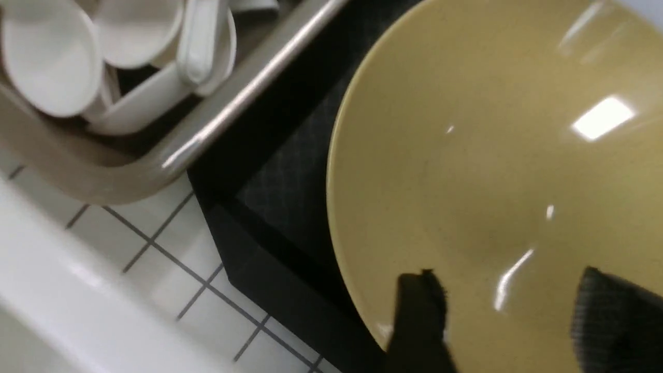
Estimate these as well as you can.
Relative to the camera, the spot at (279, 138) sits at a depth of 29.5 cm.
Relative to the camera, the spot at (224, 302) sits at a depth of 27.7 cm.
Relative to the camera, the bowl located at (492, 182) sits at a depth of 29.7 cm.
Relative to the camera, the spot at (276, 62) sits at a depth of 21.2 cm.
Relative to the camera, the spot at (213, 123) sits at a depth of 20.0 cm.
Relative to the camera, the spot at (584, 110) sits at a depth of 28.3 cm.
